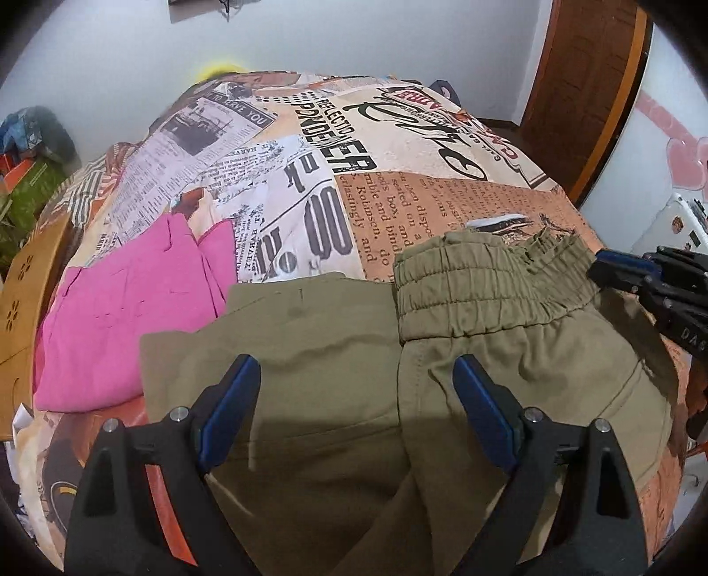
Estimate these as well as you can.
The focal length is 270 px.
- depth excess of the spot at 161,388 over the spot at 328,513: 0.9 inches
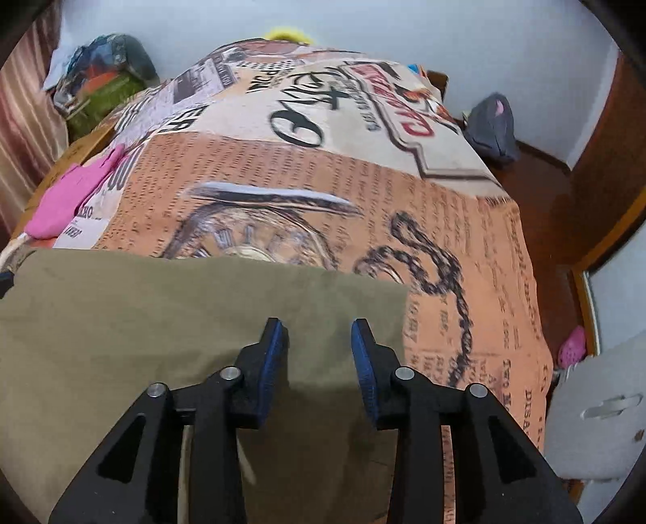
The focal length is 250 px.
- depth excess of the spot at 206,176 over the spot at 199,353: 2.8 inches
